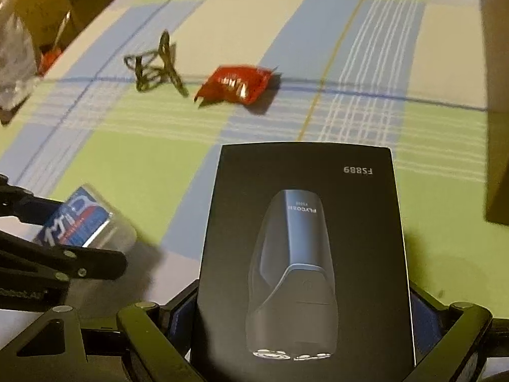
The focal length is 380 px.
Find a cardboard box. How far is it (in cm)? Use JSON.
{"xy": [305, 303], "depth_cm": 11.6}
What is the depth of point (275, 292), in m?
0.118
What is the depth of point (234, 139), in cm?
30.5
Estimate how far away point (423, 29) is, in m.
0.358
